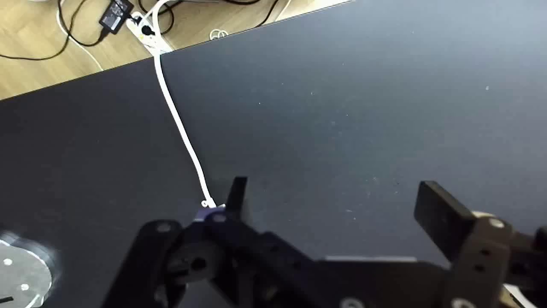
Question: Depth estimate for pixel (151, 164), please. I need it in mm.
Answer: I'd say 621 millimetres.

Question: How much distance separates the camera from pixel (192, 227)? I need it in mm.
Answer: The camera is 119 millimetres from pixel (192, 227).

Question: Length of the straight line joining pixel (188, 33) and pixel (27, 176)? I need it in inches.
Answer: The distance is about 43.0 inches.

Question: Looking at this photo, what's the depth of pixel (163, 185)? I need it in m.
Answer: Roughly 0.637 metres.

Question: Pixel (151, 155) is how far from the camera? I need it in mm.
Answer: Pixel (151, 155) sits about 615 millimetres away.

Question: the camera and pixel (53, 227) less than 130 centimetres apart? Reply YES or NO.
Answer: YES

